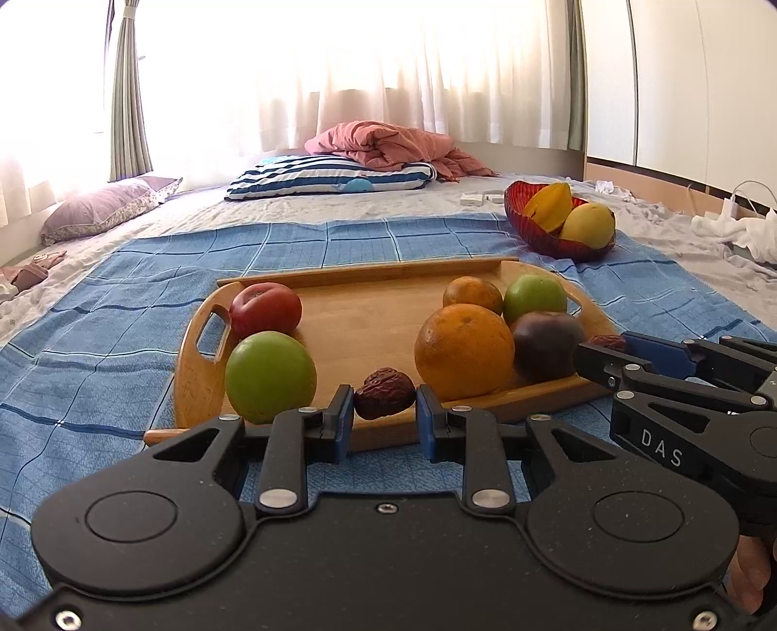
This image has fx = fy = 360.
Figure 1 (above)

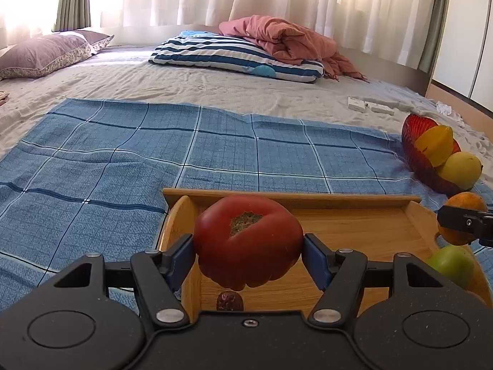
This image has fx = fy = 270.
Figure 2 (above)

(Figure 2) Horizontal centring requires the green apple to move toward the left.
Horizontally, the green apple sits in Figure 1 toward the left.
